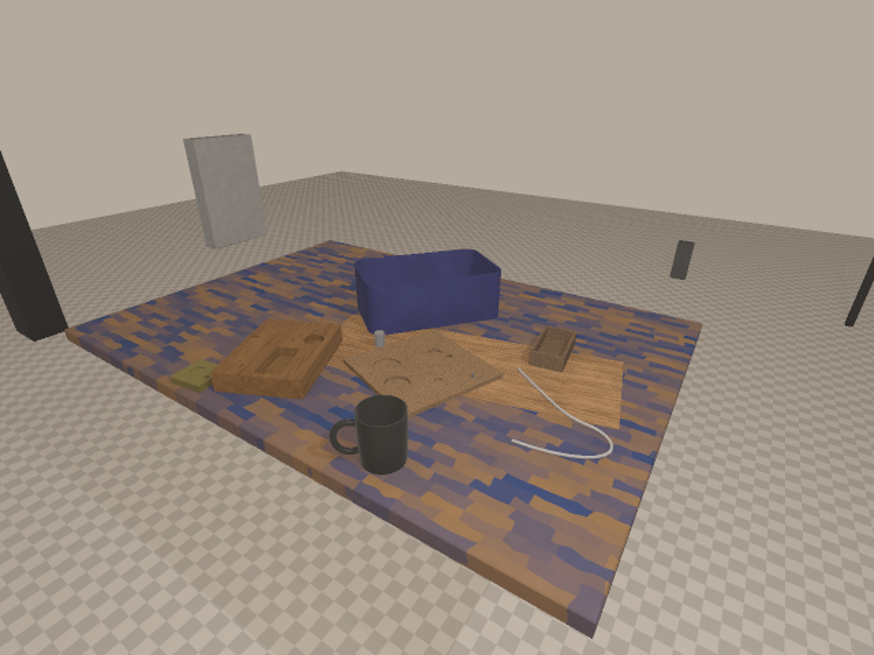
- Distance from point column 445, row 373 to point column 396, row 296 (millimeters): 216
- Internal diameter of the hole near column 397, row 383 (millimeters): 48
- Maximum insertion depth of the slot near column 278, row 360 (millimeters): 19
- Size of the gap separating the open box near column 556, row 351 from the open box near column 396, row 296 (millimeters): 134
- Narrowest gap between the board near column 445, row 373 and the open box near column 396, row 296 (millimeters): 24
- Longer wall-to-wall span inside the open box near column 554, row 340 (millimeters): 112
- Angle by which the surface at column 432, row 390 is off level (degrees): 0
